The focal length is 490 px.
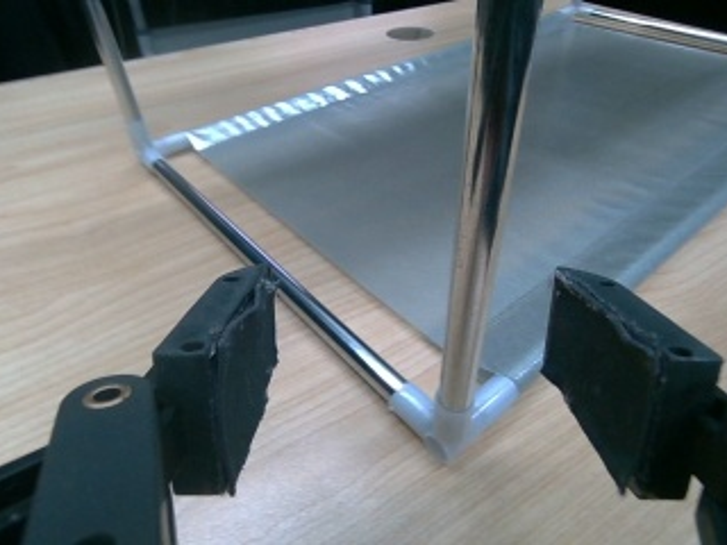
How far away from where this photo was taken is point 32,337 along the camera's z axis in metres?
0.203

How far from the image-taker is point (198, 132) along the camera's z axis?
343mm

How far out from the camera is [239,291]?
9.1 centimetres

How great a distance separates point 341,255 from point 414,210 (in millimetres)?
53

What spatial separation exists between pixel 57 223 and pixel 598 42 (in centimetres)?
49.2

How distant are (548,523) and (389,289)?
110 millimetres

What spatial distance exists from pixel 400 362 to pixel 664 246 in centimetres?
14.8

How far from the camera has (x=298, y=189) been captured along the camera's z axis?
28.5cm

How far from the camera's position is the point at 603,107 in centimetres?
36.2

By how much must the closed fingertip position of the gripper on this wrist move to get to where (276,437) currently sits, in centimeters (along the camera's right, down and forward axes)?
(-4.0, 4.8, 5.2)

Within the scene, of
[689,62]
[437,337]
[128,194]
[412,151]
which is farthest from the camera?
[689,62]

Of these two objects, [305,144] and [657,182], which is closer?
[657,182]

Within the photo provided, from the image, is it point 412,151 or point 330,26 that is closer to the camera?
point 412,151

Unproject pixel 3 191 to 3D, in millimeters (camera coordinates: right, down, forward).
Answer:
(-215, -48, 293)

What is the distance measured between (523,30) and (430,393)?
0.420 feet

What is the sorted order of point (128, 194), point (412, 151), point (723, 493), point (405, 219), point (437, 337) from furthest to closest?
1. point (412, 151)
2. point (128, 194)
3. point (405, 219)
4. point (437, 337)
5. point (723, 493)

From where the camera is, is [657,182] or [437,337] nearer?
[437,337]

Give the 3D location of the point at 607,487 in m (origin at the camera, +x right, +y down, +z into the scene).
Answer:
(0.075, 0.066, 0.149)

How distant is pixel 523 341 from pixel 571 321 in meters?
0.103

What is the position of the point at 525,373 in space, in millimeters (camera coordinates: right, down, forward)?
(59, 37, 178)

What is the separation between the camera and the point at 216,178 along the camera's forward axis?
11.84 inches

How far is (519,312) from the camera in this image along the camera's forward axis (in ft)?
0.675

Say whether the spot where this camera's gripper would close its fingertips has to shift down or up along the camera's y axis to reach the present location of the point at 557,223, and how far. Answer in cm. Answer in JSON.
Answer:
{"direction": "up", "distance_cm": 3.3}

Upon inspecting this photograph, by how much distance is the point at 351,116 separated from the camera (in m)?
0.361

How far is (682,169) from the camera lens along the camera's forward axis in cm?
29.1

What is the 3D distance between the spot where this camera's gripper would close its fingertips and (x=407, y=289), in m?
0.106

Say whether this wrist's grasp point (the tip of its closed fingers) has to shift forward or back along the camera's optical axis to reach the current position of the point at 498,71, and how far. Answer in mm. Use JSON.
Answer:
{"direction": "back", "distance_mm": 32}
